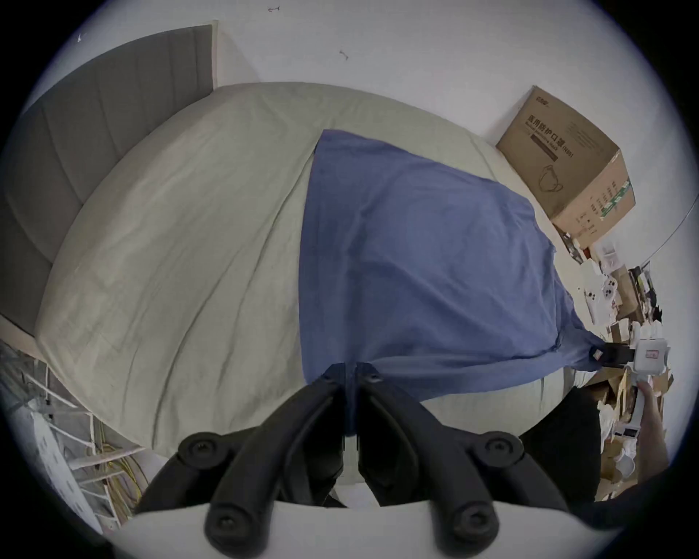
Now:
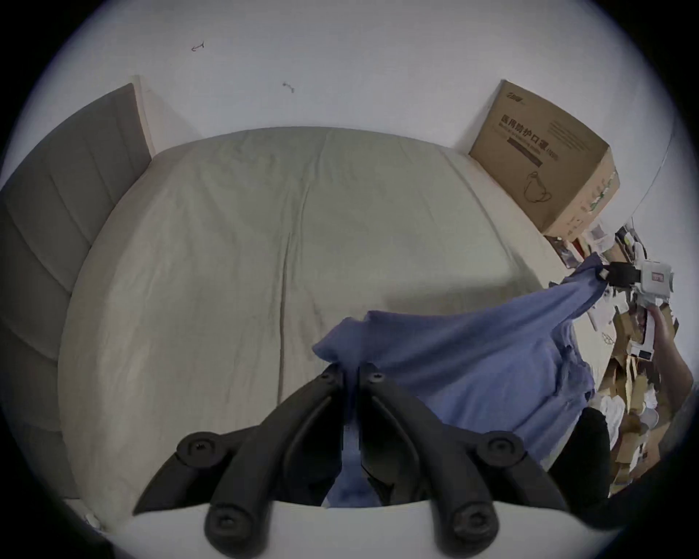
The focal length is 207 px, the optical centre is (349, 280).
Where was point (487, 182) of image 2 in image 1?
[505, 166]
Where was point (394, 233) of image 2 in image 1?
[407, 152]
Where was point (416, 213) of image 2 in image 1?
[429, 150]
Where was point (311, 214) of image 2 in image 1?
[344, 128]
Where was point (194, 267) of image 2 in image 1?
[247, 136]
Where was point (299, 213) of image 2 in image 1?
[335, 125]
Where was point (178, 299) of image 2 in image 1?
[228, 148]
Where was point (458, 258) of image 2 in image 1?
[458, 183]
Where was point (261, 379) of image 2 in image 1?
[277, 189]
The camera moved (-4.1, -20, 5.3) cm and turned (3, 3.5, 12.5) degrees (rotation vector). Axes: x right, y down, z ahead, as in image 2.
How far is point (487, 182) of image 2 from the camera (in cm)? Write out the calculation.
In image 1: (505, 166)
Lens distortion: too large to triangulate
Estimated depth ≈ 66.8 cm
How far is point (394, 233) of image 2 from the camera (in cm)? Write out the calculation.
In image 1: (407, 152)
Lens distortion: too large to triangulate
Estimated depth ≈ 36.9 cm
